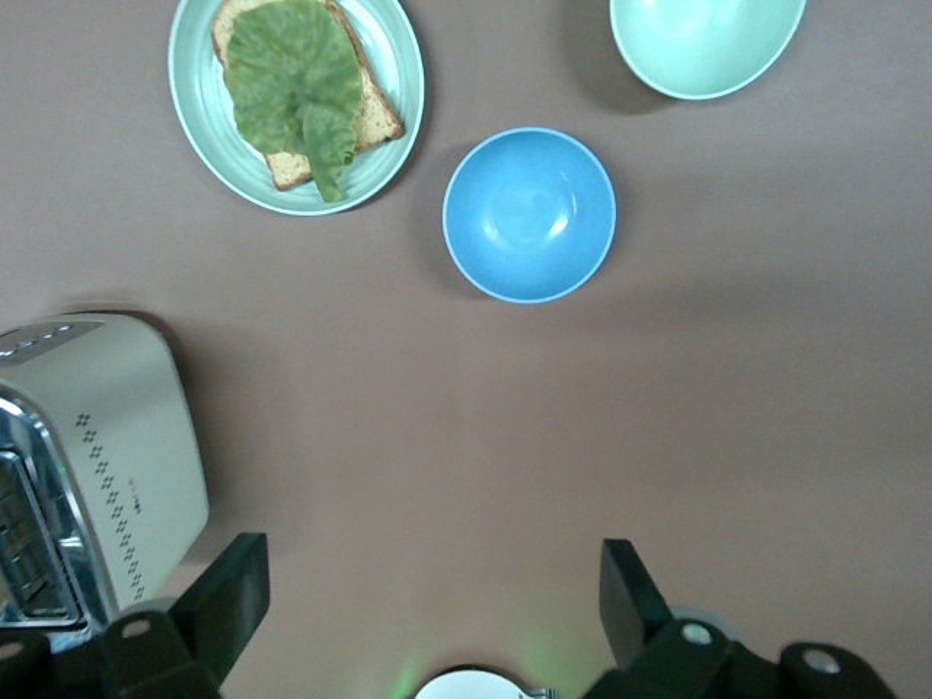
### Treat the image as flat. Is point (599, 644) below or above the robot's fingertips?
Below

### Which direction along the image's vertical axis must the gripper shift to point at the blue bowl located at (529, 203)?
Up

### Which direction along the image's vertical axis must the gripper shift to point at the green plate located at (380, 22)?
Up

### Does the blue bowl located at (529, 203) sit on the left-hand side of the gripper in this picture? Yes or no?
No

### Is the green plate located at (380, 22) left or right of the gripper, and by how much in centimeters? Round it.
Left by 6 cm

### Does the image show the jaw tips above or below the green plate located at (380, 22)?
Below

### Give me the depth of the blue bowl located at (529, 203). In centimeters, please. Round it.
49 cm

